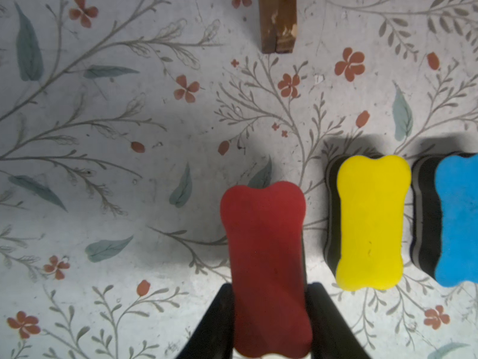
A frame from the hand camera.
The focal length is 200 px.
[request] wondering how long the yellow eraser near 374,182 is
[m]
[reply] 0.07 m
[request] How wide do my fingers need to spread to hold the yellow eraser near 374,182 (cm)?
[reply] 3 cm
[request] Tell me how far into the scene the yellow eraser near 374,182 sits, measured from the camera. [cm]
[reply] 10 cm
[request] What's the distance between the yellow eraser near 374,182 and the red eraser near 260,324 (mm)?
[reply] 80 mm
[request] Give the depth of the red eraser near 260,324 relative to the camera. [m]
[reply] 0.07 m
